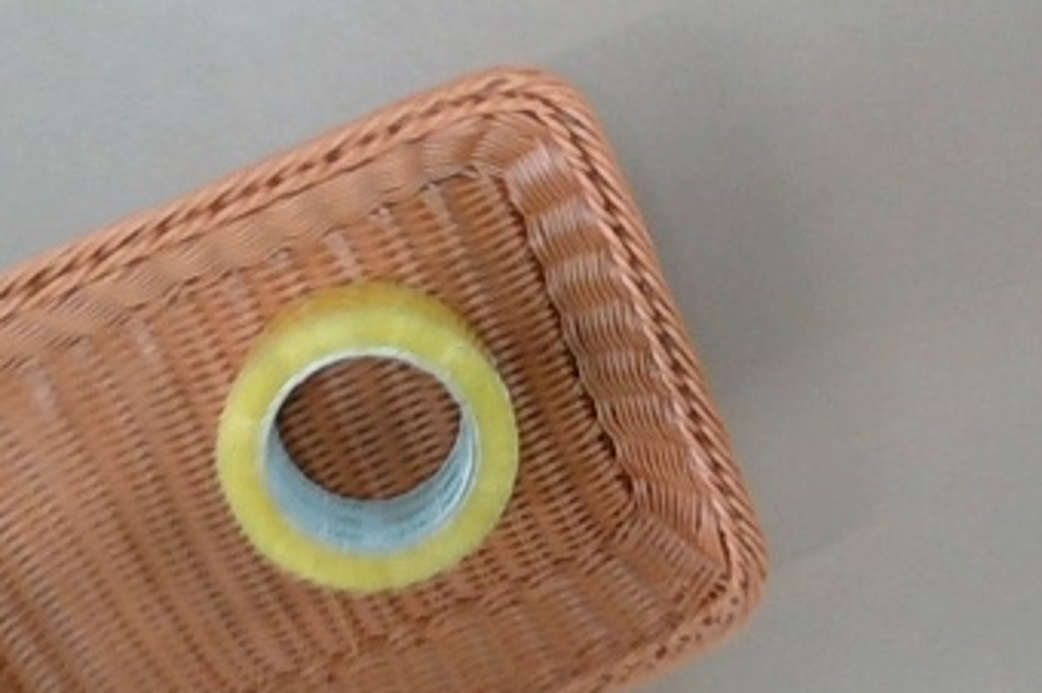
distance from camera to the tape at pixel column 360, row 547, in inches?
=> 18.0 in
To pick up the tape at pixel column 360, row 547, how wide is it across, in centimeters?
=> 11.0 cm
